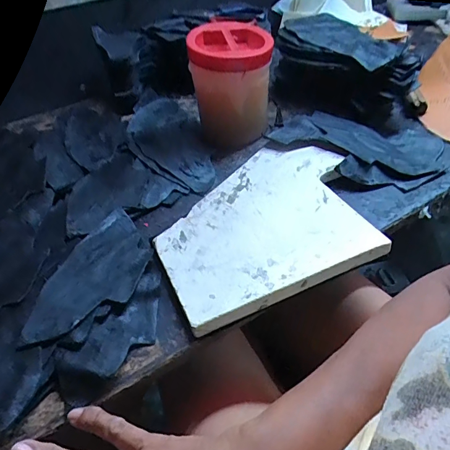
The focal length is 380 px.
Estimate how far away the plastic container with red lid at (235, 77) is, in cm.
56.2
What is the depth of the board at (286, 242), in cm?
44.6
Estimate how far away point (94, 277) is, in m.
0.399
